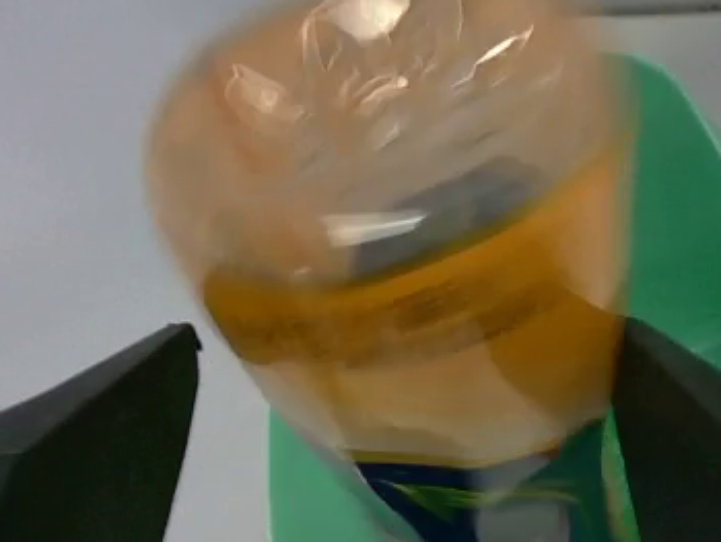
Prompt: Pixel (244, 456) vs pixel (555, 275): how much deeper into the scene is the first?
1. 77.5 centimeters 2. 53.2 centimeters
Response: 2.

Prompt: Pixel (207, 415) vs pixel (629, 452): how much deeper into the scene is the first?
1. 49.3 centimeters 2. 96.5 centimeters 3. 25.2 centimeters
Response: 1.

Prompt: If you measured straight from pixel (511, 256) to pixel (555, 275) with a ruler, what would you get?
Response: 0.9 centimeters.

Prompt: Okay, pixel (176, 314) versus pixel (511, 256): which one's closer to the camera?
1. pixel (511, 256) 2. pixel (176, 314)
Response: 1.

Prompt: Distance between pixel (629, 452) and pixel (305, 312) please
1. 6.0 centimeters 2. 10.8 centimeters
Response: 1.

Prompt: Straight-line distance, pixel (244, 456) to pixel (176, 314)?
1. 13.3 centimeters 2. 7.0 centimeters 3. 47.3 centimeters 4. 25.1 centimeters
Response: 1.

Prompt: Estimate depth: pixel (305, 312).
1. 11.9 centimeters 2. 6.8 centimeters
Response: 1.

